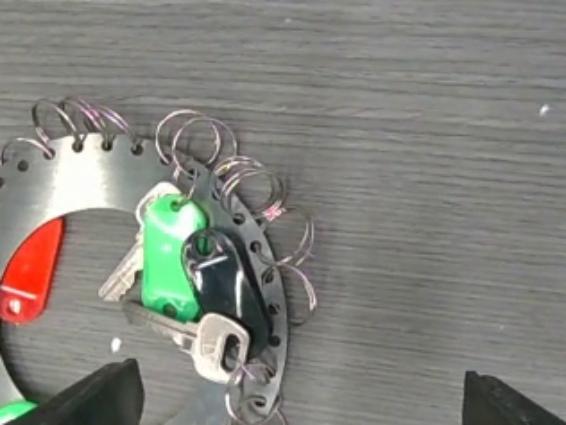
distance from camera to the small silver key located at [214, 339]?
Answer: ~24.8 cm
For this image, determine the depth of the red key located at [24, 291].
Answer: ~26.5 cm
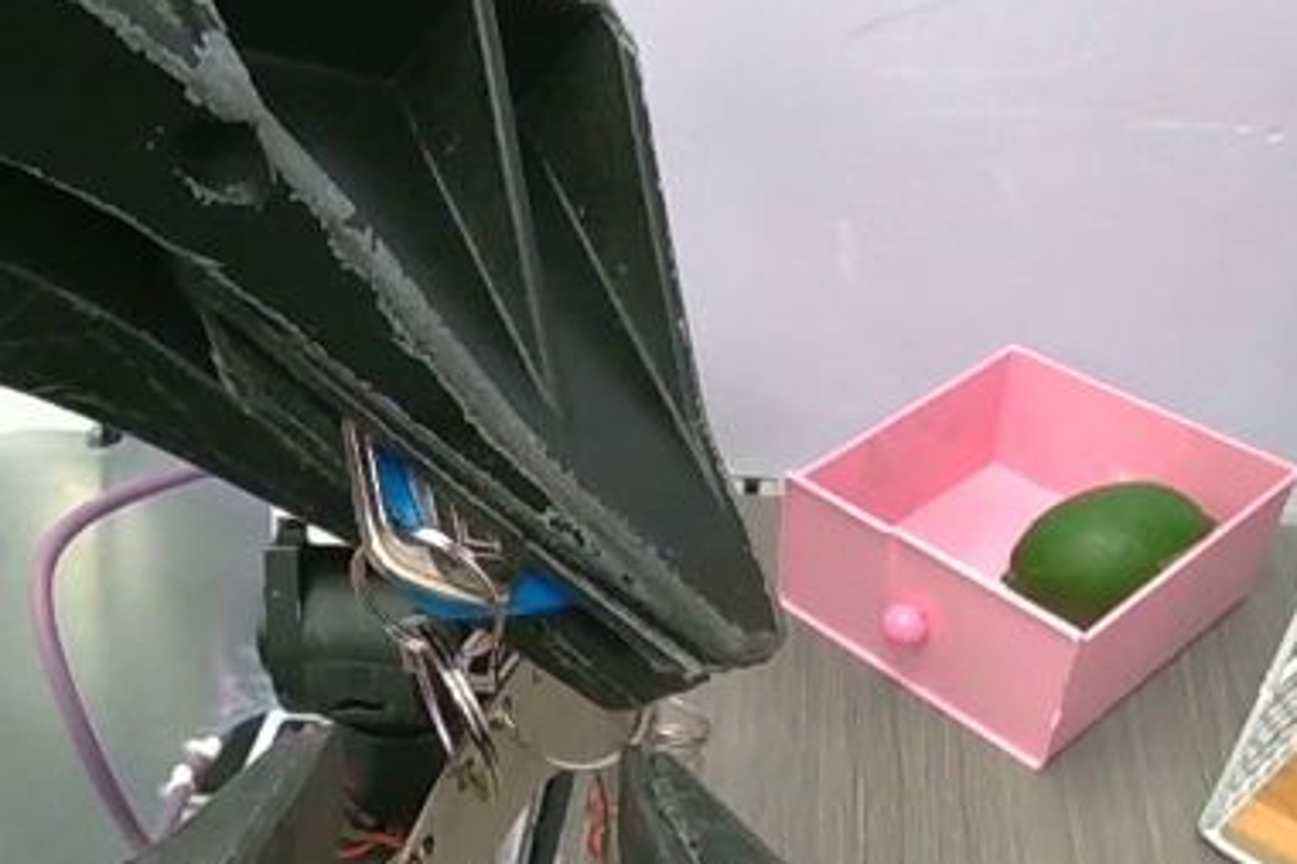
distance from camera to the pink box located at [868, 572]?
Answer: ~57.8 cm
